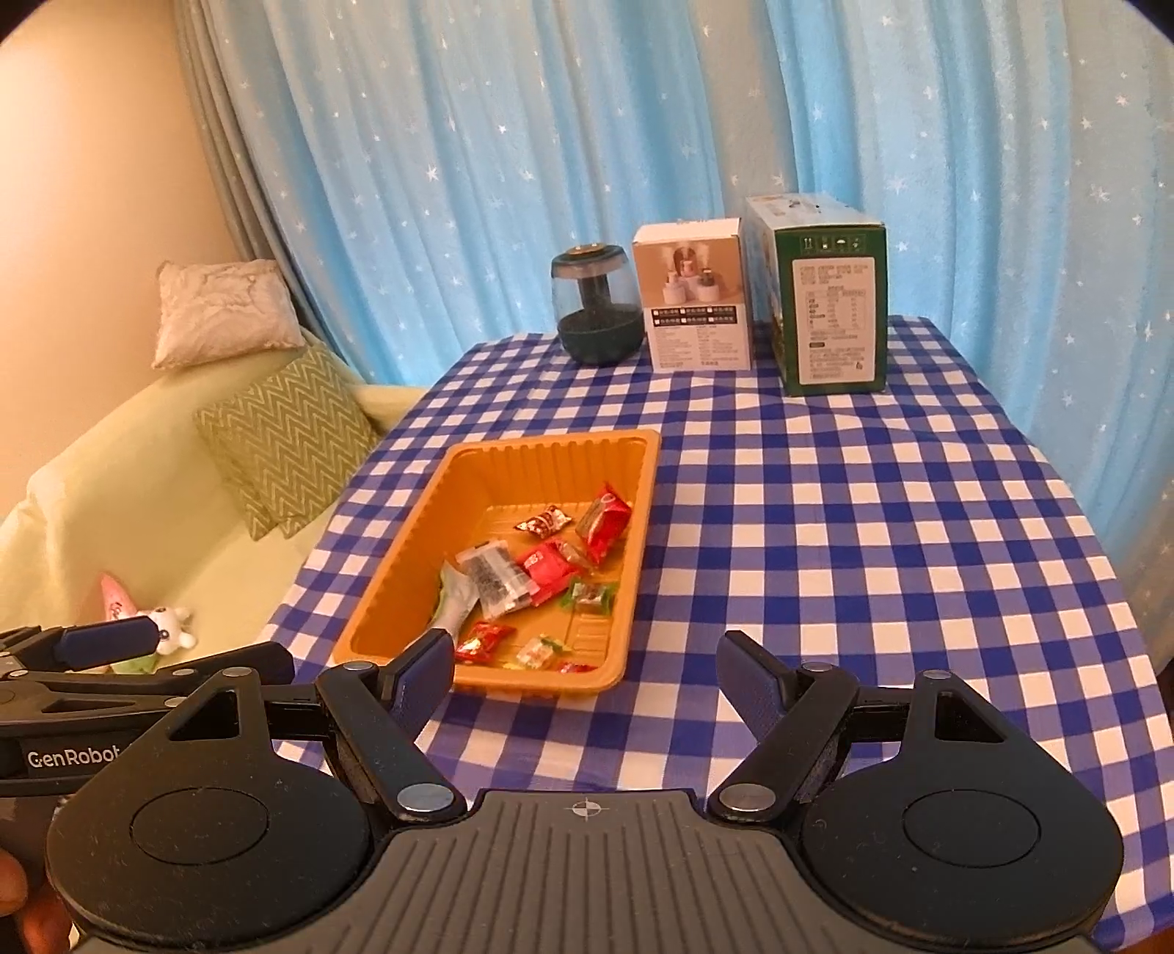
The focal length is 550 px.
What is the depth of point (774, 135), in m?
0.632
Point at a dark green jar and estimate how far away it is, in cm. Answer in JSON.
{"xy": [595, 307], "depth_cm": 73.9}
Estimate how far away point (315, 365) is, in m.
1.297
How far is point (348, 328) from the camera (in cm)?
143.2
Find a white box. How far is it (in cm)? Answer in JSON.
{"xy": [696, 296], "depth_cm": 64.0}
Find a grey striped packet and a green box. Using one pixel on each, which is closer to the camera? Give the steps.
Grey striped packet: at (492, 577), depth ≈ 45.0 cm
Green box: at (825, 294), depth ≈ 52.3 cm
Compare the depths: 45.0 < 52.3
Answer: grey striped packet
